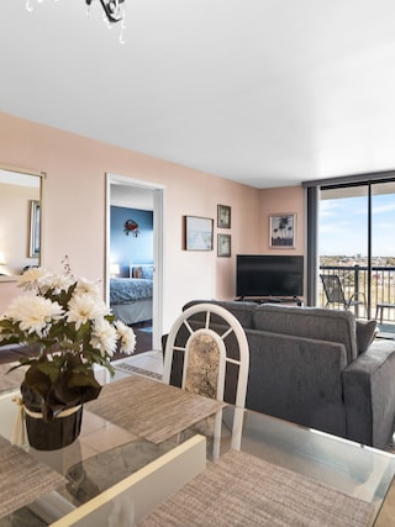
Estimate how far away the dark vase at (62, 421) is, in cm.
109.6
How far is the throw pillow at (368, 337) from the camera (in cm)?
236.1
